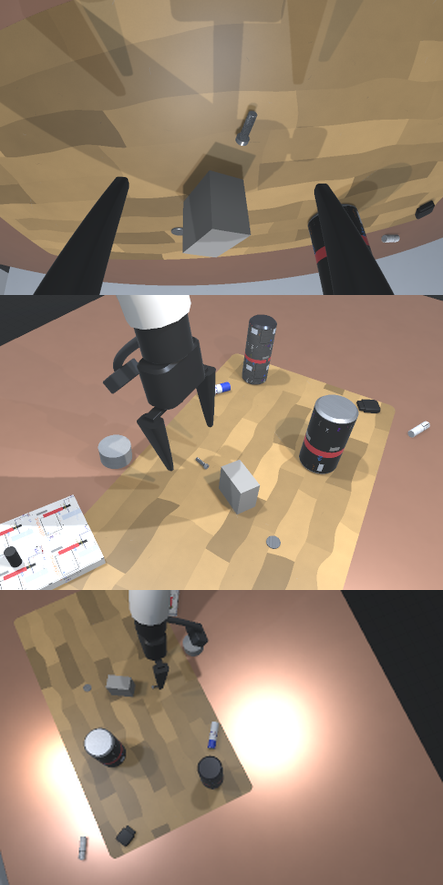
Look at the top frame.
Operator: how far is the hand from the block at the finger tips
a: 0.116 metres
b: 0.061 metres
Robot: b
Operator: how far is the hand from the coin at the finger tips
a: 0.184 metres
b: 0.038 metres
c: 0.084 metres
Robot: a
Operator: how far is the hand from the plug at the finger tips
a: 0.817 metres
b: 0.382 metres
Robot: b
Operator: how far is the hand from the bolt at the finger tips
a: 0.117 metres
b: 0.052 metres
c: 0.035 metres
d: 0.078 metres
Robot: b
